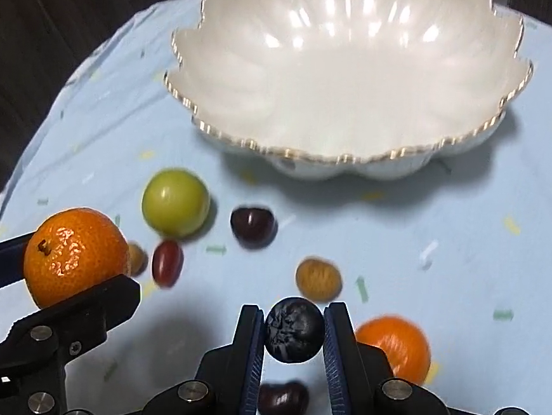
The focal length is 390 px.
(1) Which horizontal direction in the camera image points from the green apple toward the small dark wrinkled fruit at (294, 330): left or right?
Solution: Right.
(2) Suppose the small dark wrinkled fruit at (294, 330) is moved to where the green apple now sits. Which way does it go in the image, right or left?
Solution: Left.
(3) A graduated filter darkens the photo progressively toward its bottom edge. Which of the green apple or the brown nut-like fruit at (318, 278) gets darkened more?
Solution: The brown nut-like fruit.
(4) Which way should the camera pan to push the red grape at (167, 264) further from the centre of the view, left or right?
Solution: Right.
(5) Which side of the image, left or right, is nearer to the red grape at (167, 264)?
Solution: Left.
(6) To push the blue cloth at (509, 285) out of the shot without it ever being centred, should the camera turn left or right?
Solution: Left.
